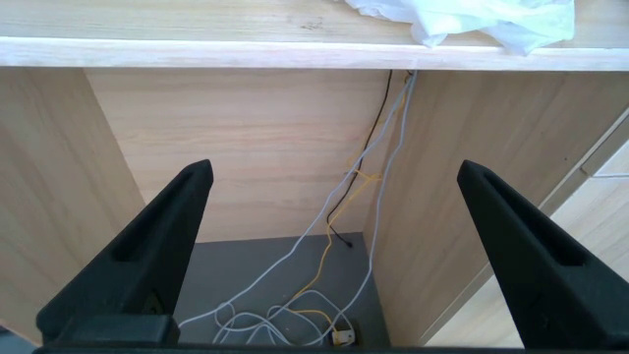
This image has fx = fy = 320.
<question>Is it the spot at (243, 311) or the spot at (406, 337) that's farther from the camera? Answer in JSON.</question>
<answer>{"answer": "spot at (243, 311)"}</answer>
<question>i need the depth for the spot at (88, 29)
Give it in millimeters. No need to be exact. Answer in JSON.</question>
<answer>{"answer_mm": 212}</answer>
<question>Which has the lower depth value, the spot at (363, 148) or the spot at (548, 299)? Answer in JSON.</question>
<answer>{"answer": "spot at (548, 299)"}</answer>
<question>Work out how far the spot at (380, 316) is from the camera's viewpoint. Give it in millimeters. No need to be exact. Answer in JSON.</question>
<answer>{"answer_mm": 1042}</answer>
<question>At what distance from the camera does the spot at (371, 248) appear in millimeters? No need to be exact. Answer in JSON.</question>
<answer>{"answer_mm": 1110}</answer>
<question>Now find how far the spot at (371, 248) is from the spot at (548, 299). Give it in millimeters. No need to be exact. Answer in JSON.</question>
<answer>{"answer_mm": 1054}</answer>
